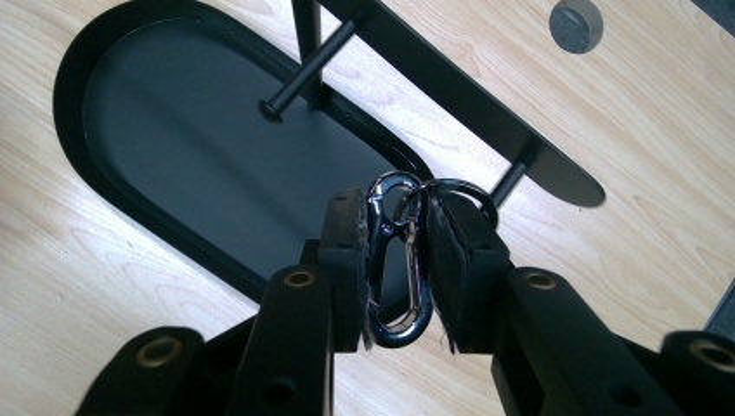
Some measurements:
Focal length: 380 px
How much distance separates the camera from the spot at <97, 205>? 28 cm
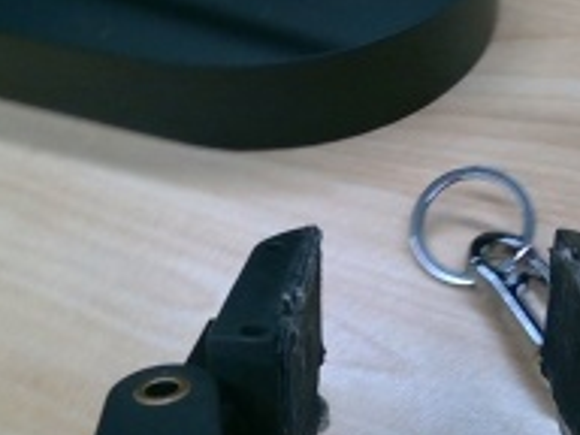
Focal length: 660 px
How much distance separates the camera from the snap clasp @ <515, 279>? 14 cm
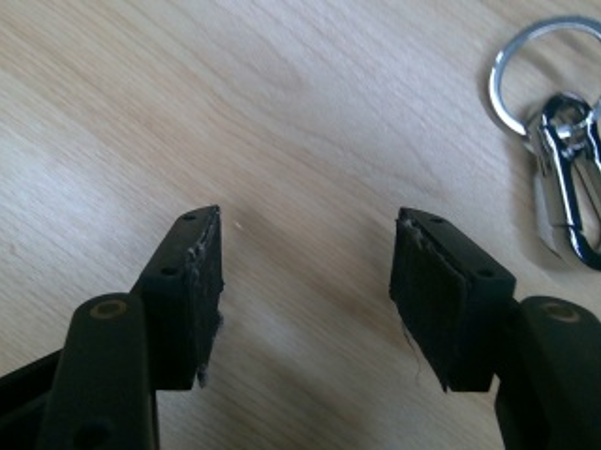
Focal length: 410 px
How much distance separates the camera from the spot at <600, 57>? 12 cm
